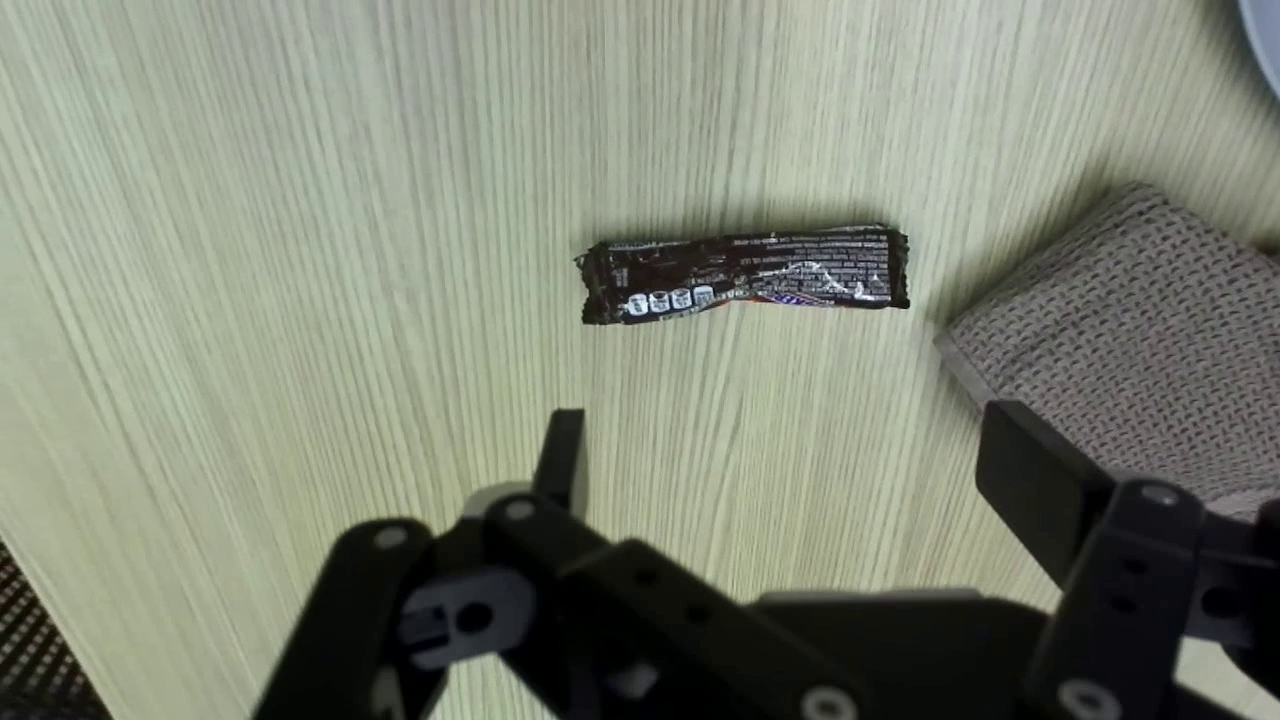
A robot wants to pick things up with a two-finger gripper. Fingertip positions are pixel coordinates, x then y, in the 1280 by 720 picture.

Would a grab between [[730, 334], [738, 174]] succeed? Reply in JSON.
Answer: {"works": true}

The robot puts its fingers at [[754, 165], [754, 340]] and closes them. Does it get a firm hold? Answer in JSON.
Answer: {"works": true}

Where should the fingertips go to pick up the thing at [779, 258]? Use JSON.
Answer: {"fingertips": [[737, 198], [738, 317]]}

